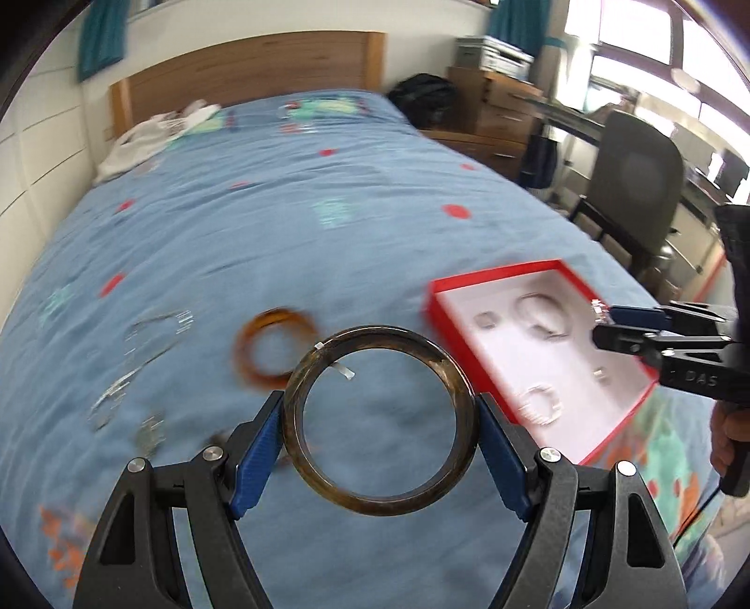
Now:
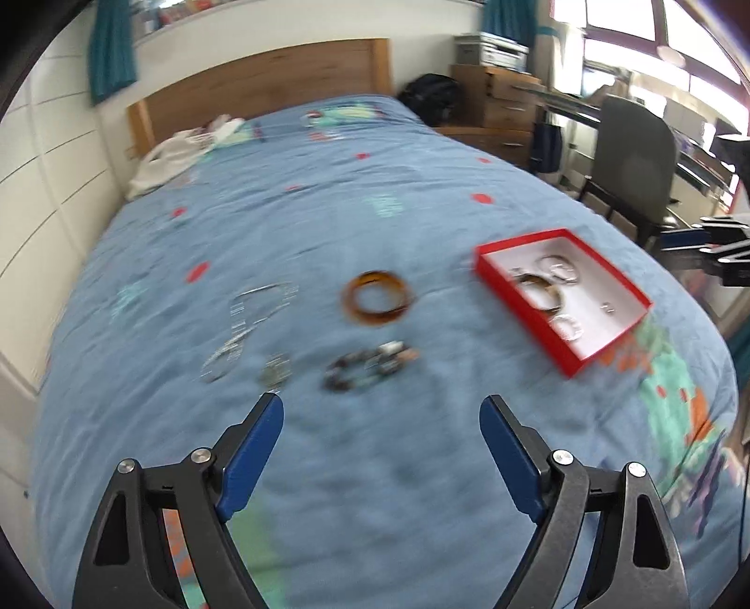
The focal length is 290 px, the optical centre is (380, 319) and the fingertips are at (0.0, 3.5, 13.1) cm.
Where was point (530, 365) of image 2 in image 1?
[477, 474]
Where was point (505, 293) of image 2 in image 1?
[460, 354]
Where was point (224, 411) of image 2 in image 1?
[101, 469]
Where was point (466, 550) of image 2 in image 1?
out of view
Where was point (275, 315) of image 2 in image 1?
[163, 357]
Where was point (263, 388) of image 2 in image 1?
[137, 452]
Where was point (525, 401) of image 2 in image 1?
[461, 527]
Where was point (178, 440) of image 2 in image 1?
[67, 490]
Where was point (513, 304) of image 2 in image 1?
[469, 371]
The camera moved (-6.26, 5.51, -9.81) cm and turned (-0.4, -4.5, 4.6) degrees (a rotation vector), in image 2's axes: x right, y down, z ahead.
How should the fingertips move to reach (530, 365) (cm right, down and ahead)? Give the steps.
In image 1: (477, 474)
Lens distortion: too large to triangulate
Depth ≈ 27.0 cm
Right of the camera ≈ 15.6 cm
Down from the camera ≈ 4.8 cm
From the fingertips = (right, down, depth) - fingertips = (15.6, 4.8, 27.0) - (0.0, 3.5, 13.1) = (15.6, 1.3, 13.9) cm
Between the fingers? no
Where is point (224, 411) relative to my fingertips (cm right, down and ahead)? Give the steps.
In image 1: (101, 469)
Lens distortion: too large to triangulate
Depth ≈ 25.4 cm
Right of the camera ≈ -16.0 cm
Down from the camera ≈ 9.4 cm
From the fingertips = (right, down, depth) - fingertips = (-16.0, 9.4, 25.4) - (0.0, 3.5, 13.1) = (-16.0, 5.9, 12.3) cm
Between the fingers? no
